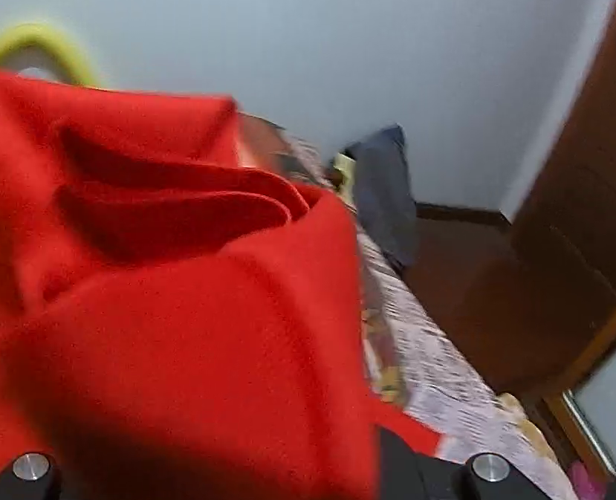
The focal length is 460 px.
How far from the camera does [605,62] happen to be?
1578 millimetres

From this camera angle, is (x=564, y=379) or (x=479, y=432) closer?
(x=479, y=432)

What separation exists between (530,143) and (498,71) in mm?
494

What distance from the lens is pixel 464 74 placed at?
157.1 centimetres

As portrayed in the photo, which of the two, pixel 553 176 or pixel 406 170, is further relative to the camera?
pixel 553 176

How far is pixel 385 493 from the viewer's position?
0.069m

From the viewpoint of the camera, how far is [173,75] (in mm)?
1208

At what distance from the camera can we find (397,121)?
1604 millimetres

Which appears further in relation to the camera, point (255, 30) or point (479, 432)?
point (255, 30)

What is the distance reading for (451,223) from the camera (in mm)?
2036

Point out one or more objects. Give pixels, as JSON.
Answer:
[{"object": "red garment", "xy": [158, 310]}]

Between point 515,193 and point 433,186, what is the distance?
0.533 metres

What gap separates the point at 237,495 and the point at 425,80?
5.461 ft

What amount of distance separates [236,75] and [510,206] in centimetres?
152.6

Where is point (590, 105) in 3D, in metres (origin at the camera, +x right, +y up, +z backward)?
(1.276, 0.613, -1.676)

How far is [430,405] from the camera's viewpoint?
42.5 centimetres

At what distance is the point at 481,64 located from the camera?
156.7 cm

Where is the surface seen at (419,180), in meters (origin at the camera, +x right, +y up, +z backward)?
(0.466, 0.285, -1.844)
